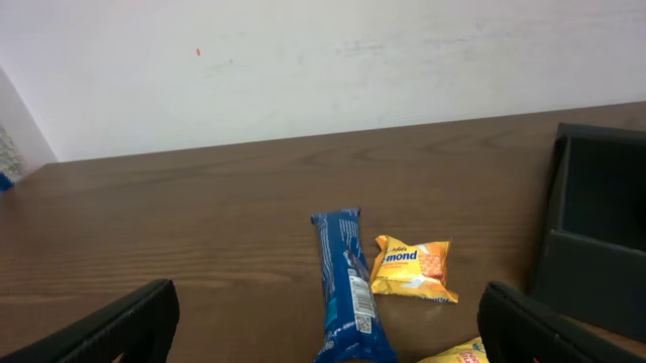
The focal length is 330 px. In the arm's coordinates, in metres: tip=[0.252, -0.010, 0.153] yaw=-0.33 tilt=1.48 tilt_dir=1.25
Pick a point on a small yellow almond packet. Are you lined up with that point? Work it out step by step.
Small yellow almond packet: pixel (409, 270)
Going straight down, the gripper lands: below the picture
Gap right in the picture ≈ 0.059 m
Gap up in the picture ≈ 0.136 m
Picture right, in the arm's axes = (cos(yaw), sin(yaw)) = (cos(-0.33), sin(-0.33)) = (0.946, -0.324)
Picture up, in the arm's axes = (-sin(yaw), cos(yaw)) = (0.324, 0.946)
Move = gap right · picture right + gap up · picture up = 0.059 · (0.946, -0.324) + 0.136 · (0.324, 0.946) = (0.100, 0.110) m
Goal = tip + move = (0.252, -0.010) + (0.100, 0.110) = (0.352, 0.100) m
Distance to move = √(0.100² + 0.110²) = 0.149 m
Lined up (within 0.02 m)? 0.149 ≥ 0.02, so no
